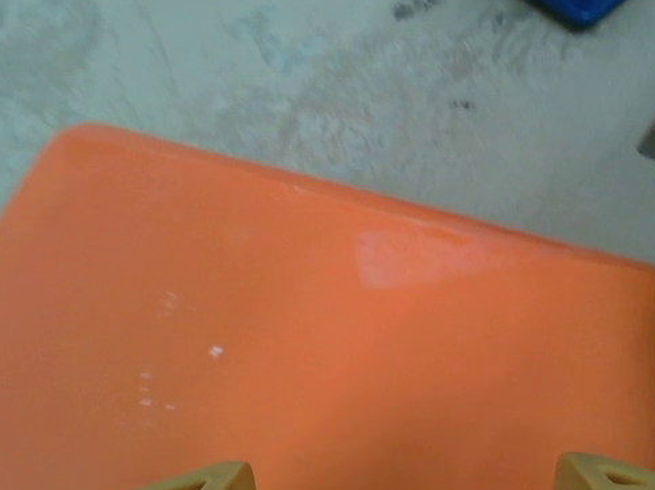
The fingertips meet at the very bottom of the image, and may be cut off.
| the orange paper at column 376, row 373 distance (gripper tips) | 44 millimetres. |
